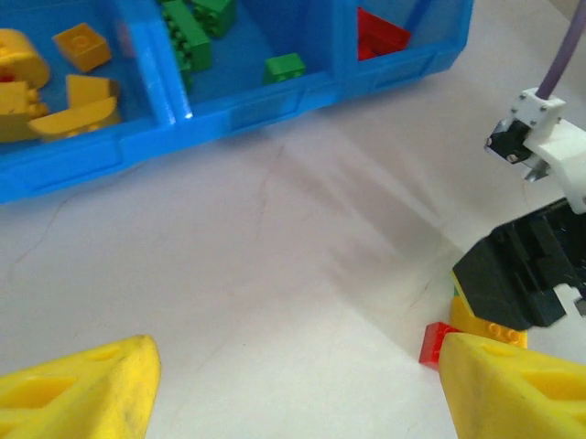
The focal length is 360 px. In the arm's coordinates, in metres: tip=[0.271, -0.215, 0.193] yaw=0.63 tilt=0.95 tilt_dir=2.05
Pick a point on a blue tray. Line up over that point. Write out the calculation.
Blue tray: at (168, 119)
Where the gripper would land: (249, 386)
Error right in the picture ≈ -0.071 m
Error up in the picture ≈ 0.168 m
Picture right, in the arm's axes = (cos(yaw), sin(yaw)) = (cos(0.63), sin(0.63)) = (0.808, 0.589)
Picture up, in the arm's axes = (-sin(yaw), cos(yaw)) = (-0.589, 0.808)
Move = error right · picture right + error up · picture up = -0.071 · (0.808, 0.589) + 0.168 · (-0.589, 0.808) = (-0.156, 0.094) m
New position = tip + move = (0.271, -0.215) + (-0.156, 0.094) = (0.115, -0.121) m
Distance to move = √((-0.156)² + 0.094²) = 0.182 m
Lined up to begin with (within 0.02 m)? 0.182 ≥ 0.02, so no
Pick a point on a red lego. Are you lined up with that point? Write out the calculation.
Red lego: at (436, 331)
Where the gripper would land: (249, 386)
Error right in the picture ≈ 0.137 m
Error up in the picture ≈ 0.038 m
Picture right, in the arm's axes = (cos(yaw), sin(yaw)) = (cos(0.63), sin(0.63)) = (0.808, 0.589)
Picture up, in the arm's axes = (-sin(yaw), cos(yaw)) = (-0.589, 0.808)
Move = error right · picture right + error up · picture up = 0.137 · (0.808, 0.589) + 0.038 · (-0.589, 0.808) = (0.088, 0.111) m
New position = tip + move = (0.271, -0.215) + (0.088, 0.111) = (0.359, -0.104) m
Distance to move = √(0.088² + 0.111²) = 0.142 m
Lined up (within 0.02 m)? 0.142 ≥ 0.02, so no
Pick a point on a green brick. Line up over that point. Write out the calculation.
Green brick: at (284, 68)
Where the gripper would land: (249, 386)
Error right in the picture ≈ 0.013 m
Error up in the picture ≈ 0.252 m
Picture right, in the arm's axes = (cos(yaw), sin(yaw)) = (cos(0.63), sin(0.63)) = (0.808, 0.589)
Picture up, in the arm's axes = (-sin(yaw), cos(yaw)) = (-0.589, 0.808)
Move = error right · picture right + error up · picture up = 0.013 · (0.808, 0.589) + 0.252 · (-0.589, 0.808) = (-0.138, 0.211) m
New position = tip + move = (0.271, -0.215) + (-0.138, 0.211) = (0.133, -0.004) m
Distance to move = √((-0.138)² + 0.211²) = 0.252 m
Lined up to begin with (within 0.02 m)? 0.252 ≥ 0.02, so no
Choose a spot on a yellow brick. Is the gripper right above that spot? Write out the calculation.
Yellow brick: at (84, 48)
Where the gripper would land: (249, 386)
Error right in the picture ≈ -0.165 m
Error up in the picture ≈ 0.274 m
Picture right, in the arm's axes = (cos(yaw), sin(yaw)) = (cos(0.63), sin(0.63)) = (0.808, 0.589)
Picture up, in the arm's axes = (-sin(yaw), cos(yaw)) = (-0.589, 0.808)
Move = error right · picture right + error up · picture up = -0.165 · (0.808, 0.589) + 0.274 · (-0.589, 0.808) = (-0.295, 0.124) m
New position = tip + move = (0.271, -0.215) + (-0.295, 0.124) = (-0.024, -0.091) m
Distance to move = √((-0.295)² + 0.124²) = 0.320 m
Lined up (within 0.02 m)? 0.320 ≥ 0.02, so no
